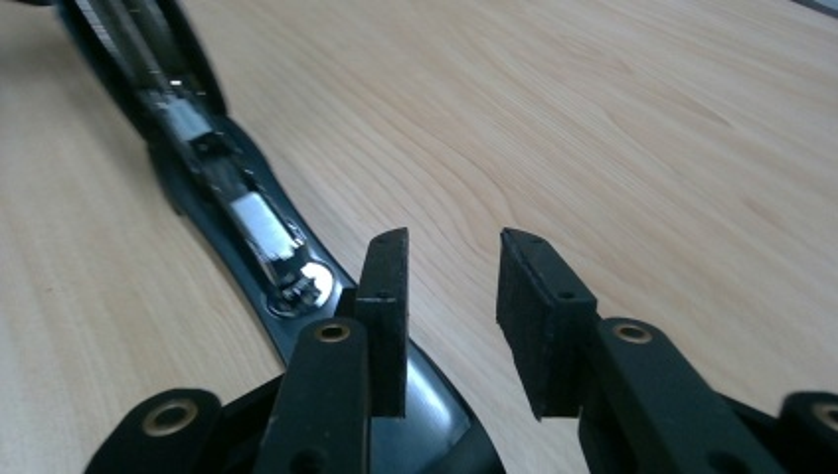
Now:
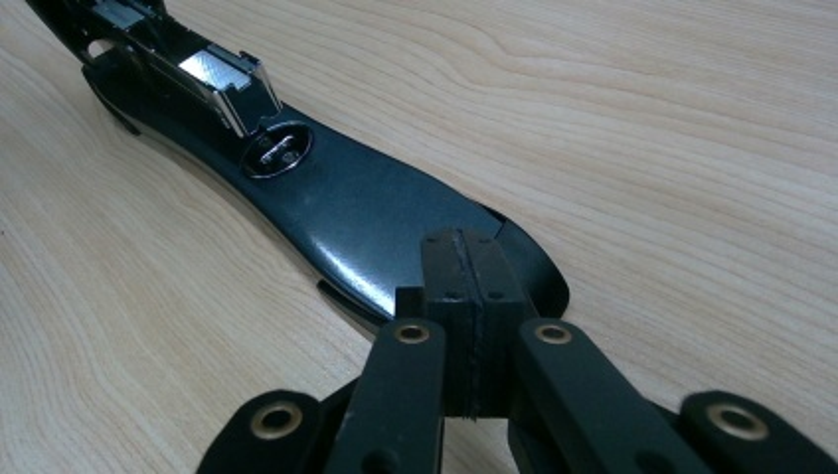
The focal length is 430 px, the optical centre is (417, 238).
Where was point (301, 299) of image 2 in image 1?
hidden
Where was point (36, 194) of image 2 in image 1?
[83, 255]
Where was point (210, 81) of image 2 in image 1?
[261, 243]
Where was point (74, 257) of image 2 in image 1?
[108, 334]
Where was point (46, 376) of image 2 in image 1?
[69, 452]
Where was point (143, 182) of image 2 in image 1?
[178, 270]
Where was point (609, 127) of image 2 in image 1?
hidden
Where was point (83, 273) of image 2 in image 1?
[114, 354]
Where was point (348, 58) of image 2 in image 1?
[380, 185]
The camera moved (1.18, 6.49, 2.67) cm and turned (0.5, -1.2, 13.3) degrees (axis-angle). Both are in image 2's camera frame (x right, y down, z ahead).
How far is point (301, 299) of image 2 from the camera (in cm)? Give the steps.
Match in image 1: hidden, so can't triangulate
Depth by eye ≈ 13.6 cm
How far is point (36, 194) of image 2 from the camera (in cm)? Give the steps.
Match in image 1: (83, 255)
Lens distortion: small
Corrected for the turn = (83, 255) rotated by (-0.5, 1.2, -13.3) degrees = (110, 333)
Shift in y = 333 - 194 = 139 px
Pixels from centre = 333 - 238 = 95 px
Depth = (focal length · move down - pixels from centre · move ahead) / shift = (430 · 6.49 - 95 · 2.67) / 139 = (2790.7 - 253.65) / 139 = 2537.05 / 139 = 18.3 cm
